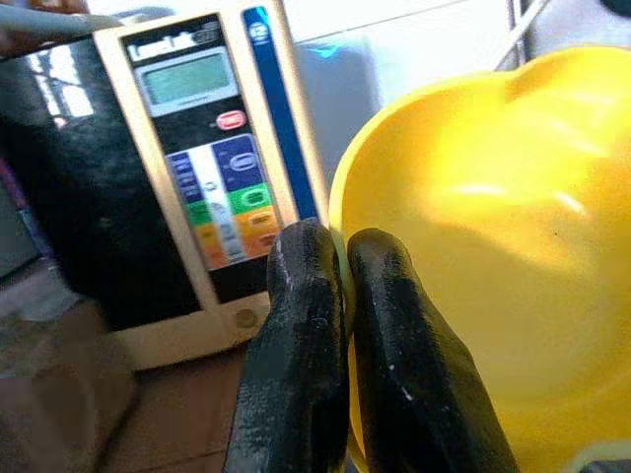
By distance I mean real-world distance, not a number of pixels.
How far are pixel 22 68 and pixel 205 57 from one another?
13.0 cm

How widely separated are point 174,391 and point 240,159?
8.51 inches

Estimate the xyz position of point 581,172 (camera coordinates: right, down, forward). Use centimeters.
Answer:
(9.9, -2.4, 14.9)

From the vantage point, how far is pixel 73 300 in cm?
28.9

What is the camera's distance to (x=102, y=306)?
0.34 meters

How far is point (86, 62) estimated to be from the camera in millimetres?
284

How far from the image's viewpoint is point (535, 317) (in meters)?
0.14

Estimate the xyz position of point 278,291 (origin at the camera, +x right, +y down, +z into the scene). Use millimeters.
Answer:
(-8, 11, 76)

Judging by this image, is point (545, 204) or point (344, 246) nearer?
point (344, 246)

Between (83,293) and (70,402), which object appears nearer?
(70,402)

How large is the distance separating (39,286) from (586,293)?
1.045 ft

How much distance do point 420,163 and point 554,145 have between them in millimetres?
53

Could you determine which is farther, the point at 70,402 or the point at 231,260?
the point at 231,260

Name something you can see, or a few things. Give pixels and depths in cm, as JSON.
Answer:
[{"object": "yellow bowl", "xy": [493, 256], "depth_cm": 15.0}]

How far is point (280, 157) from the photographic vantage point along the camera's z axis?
1.048 ft

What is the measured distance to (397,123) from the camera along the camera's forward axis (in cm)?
13.0

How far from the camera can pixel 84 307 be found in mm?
298

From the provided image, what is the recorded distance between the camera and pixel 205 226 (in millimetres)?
326
